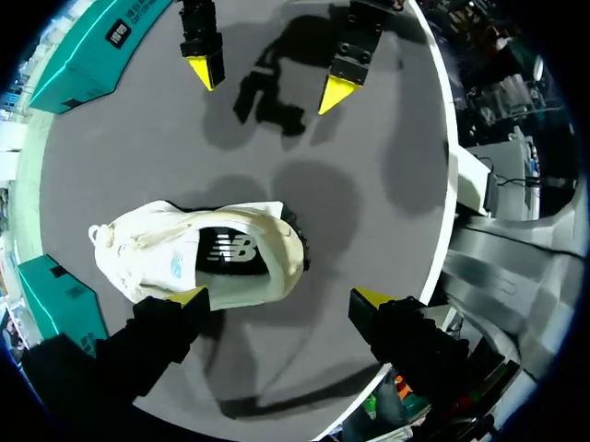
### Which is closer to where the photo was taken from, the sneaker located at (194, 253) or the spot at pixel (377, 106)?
the sneaker located at (194, 253)

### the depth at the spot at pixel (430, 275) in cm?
around 27.1 centimetres

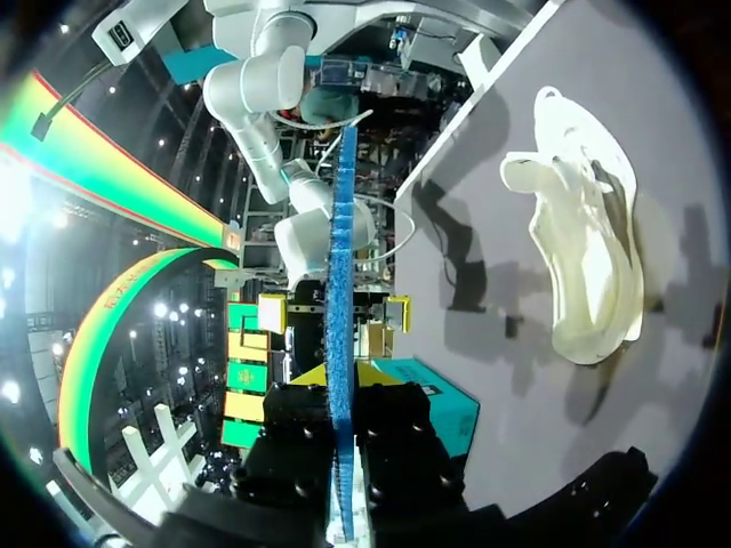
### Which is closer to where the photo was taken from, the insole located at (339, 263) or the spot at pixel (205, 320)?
the insole located at (339, 263)

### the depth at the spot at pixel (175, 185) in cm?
around 424.9 centimetres

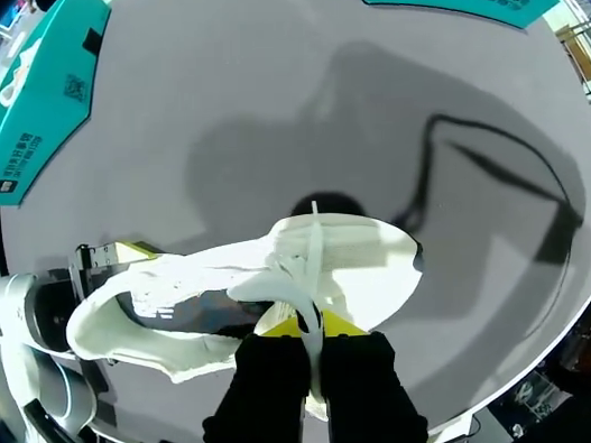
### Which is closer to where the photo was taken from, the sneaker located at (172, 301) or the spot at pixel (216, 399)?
the sneaker located at (172, 301)

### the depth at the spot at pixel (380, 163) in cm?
around 20.3 centimetres

